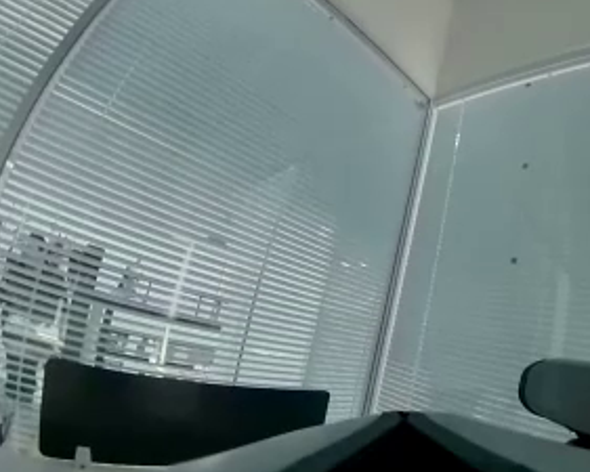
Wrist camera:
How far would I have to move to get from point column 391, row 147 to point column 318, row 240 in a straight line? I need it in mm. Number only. 497
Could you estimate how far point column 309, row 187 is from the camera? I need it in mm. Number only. 987
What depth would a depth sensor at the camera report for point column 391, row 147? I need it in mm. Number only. 1176
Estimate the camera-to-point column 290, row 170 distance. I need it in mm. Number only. 956
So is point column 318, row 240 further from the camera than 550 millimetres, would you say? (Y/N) Y
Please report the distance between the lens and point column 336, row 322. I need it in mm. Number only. 1017
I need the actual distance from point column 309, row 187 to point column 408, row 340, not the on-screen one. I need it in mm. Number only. 626
